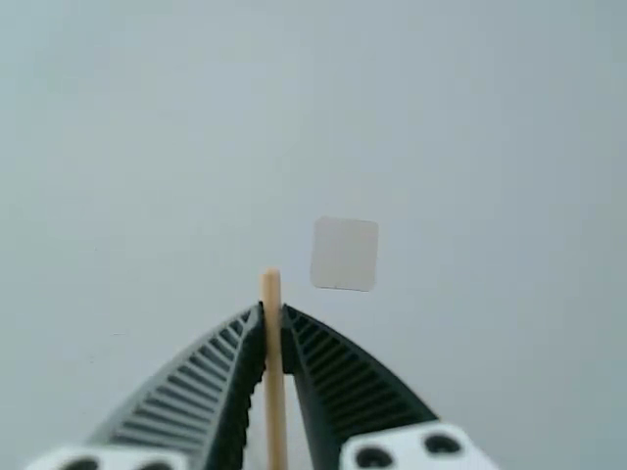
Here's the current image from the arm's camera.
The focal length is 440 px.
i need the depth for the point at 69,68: Approximately 12.9 inches
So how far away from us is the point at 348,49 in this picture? Approximately 14.6 inches
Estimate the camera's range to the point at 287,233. Approximately 13.9 inches
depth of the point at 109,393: Approximately 12.7 inches
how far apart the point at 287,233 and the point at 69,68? Approximately 8.0 inches
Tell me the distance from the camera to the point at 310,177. Approximately 14.1 inches
